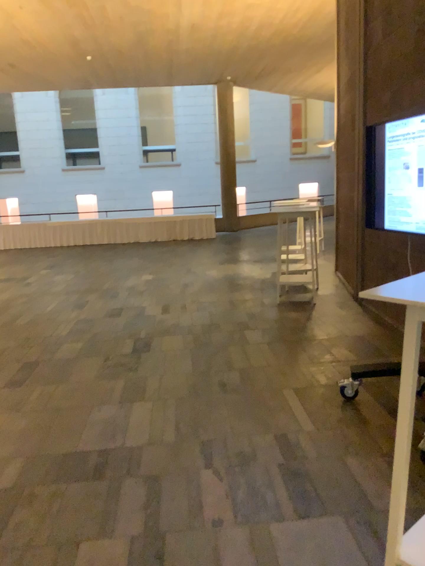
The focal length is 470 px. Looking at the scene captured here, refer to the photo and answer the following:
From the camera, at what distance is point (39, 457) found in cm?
274

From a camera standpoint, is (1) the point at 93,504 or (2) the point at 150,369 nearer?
(1) the point at 93,504

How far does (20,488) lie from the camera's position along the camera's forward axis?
245cm

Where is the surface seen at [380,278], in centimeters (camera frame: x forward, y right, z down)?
(490, 177, 2)

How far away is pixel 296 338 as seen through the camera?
15.0 feet

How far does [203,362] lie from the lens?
4.09 m

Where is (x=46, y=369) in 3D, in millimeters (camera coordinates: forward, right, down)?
(4066, -1435, 804)

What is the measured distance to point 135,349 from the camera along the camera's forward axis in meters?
4.47

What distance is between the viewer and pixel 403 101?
434 cm

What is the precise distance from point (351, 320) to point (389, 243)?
0.90 metres

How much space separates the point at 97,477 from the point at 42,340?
2.59 m

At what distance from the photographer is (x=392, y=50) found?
13.8ft

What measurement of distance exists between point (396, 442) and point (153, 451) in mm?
1691

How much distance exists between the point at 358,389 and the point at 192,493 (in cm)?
150

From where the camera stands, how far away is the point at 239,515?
85.7 inches

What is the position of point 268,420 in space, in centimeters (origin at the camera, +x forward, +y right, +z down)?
(304, 37, 93)

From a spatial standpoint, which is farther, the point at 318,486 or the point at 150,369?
the point at 150,369

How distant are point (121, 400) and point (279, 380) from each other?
120 centimetres

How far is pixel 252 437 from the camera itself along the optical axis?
284cm

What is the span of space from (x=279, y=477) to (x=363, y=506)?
0.43 meters
